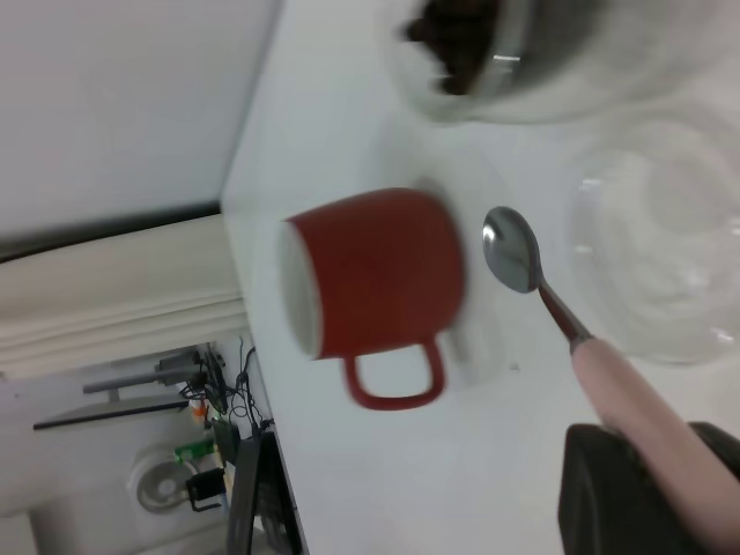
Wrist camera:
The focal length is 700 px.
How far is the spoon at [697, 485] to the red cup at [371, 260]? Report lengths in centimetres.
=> Around 25.9 cm.
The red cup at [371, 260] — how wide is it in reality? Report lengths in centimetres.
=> Around 10.5 cm.
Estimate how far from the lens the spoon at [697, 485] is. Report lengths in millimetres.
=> Around 112 mm.
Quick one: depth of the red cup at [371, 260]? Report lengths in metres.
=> Around 0.362 m.
